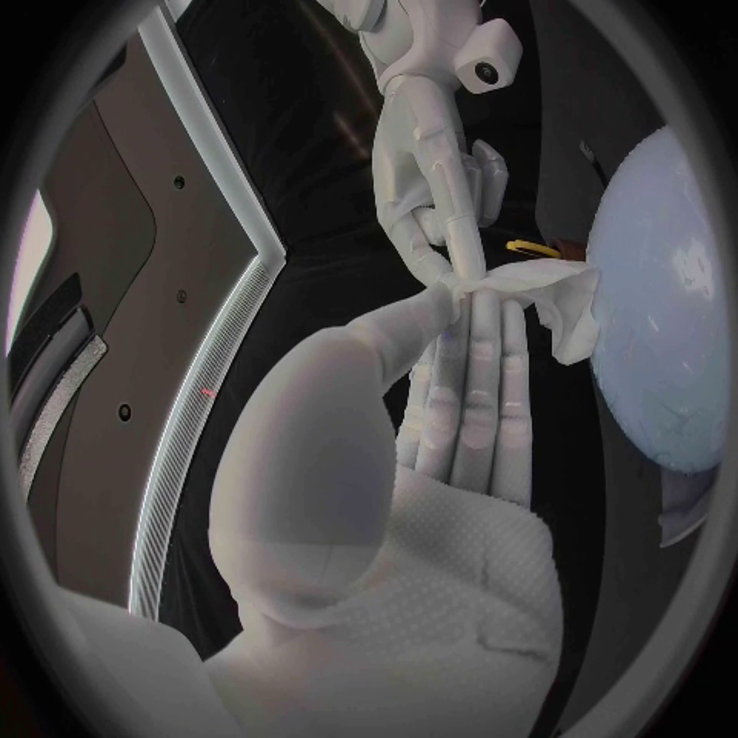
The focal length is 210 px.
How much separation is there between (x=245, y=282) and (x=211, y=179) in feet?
2.040

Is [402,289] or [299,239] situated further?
[299,239]

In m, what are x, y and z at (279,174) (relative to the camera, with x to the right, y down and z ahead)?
(-0.607, -1.034, 1.068)

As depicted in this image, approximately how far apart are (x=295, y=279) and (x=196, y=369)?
0.811 metres

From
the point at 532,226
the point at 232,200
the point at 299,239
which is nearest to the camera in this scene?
the point at 532,226

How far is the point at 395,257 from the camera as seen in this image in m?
1.020

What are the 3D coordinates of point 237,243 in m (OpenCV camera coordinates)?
(-0.911, -0.692, 1.154)

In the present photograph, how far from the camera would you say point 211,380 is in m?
1.109

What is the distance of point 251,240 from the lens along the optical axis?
4.078 feet

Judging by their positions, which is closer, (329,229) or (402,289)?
(402,289)

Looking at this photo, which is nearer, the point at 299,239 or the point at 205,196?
the point at 205,196

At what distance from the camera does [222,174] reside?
3.032 ft

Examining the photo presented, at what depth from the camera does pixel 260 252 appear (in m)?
1.334

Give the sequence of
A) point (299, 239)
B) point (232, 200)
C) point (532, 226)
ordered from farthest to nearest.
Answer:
point (299, 239) → point (232, 200) → point (532, 226)

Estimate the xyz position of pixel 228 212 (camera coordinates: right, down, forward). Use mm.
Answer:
(-943, -833, 1039)

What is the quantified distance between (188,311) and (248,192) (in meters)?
0.788

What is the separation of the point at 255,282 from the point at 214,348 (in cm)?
48.8

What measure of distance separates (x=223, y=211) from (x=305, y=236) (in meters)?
0.609

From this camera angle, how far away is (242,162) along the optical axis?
1.015 metres

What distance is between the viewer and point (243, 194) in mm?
1106

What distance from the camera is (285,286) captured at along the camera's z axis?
4.428ft

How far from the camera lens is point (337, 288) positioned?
110.7 cm

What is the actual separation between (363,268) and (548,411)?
1.000 meters
